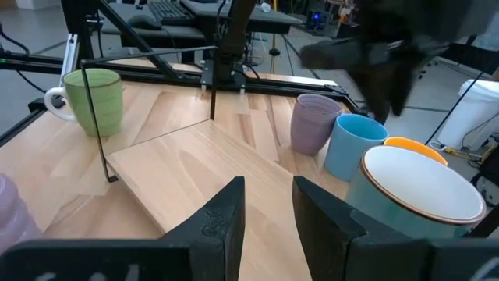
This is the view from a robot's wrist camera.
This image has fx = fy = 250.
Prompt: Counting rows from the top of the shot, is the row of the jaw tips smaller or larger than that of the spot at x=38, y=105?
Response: larger

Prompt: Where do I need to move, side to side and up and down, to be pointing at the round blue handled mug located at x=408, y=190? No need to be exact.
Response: 12 cm to the right / 5 cm down

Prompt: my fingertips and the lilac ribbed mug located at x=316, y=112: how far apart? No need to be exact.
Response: approx. 37 cm

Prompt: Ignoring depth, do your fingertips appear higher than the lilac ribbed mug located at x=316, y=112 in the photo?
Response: no

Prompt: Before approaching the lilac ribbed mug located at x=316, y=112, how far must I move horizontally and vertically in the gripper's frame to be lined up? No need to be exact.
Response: 11 cm to the right / 5 cm down

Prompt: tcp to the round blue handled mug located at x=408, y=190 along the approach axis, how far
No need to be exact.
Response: approx. 8 cm

